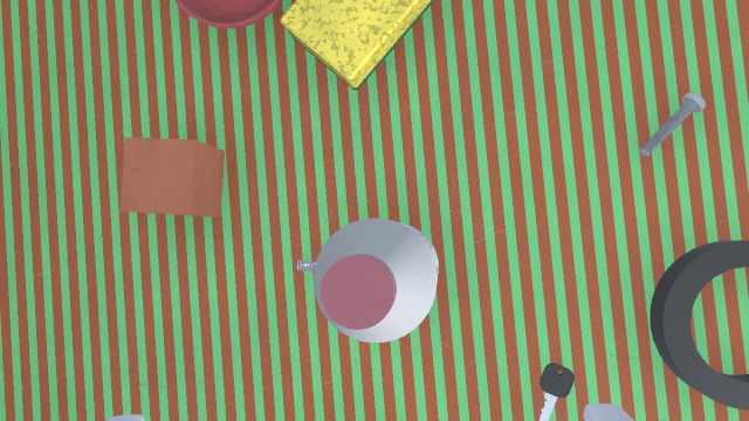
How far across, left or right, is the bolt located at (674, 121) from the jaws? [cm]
21.7 to the right

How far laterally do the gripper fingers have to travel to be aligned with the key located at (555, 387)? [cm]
13.5 to the right

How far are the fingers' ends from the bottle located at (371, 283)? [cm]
9.9

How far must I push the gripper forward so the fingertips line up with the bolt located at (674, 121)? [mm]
278

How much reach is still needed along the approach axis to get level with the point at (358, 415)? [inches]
8.5

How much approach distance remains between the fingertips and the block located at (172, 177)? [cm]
26.8

